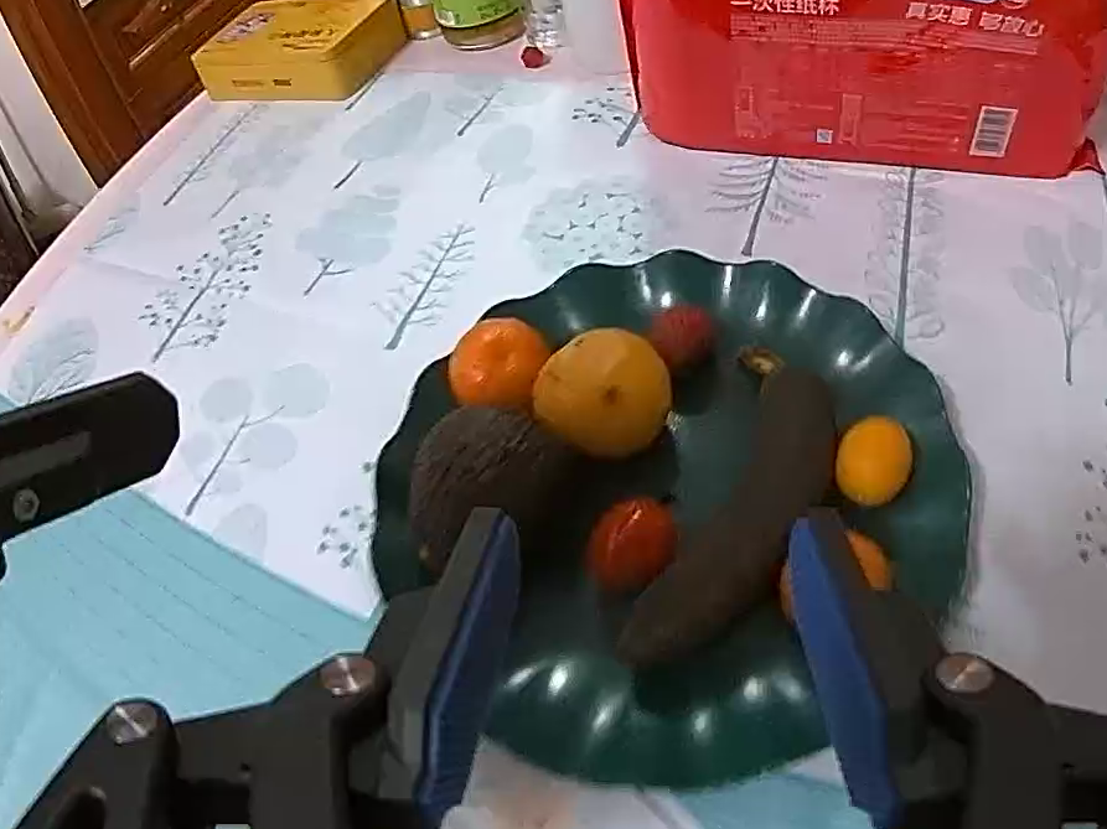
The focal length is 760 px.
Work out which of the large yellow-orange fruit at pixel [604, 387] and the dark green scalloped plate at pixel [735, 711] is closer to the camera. dark green scalloped plate
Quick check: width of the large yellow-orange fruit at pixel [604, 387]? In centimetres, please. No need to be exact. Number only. 5
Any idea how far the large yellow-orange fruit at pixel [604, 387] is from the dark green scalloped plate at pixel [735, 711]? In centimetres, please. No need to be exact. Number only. 13
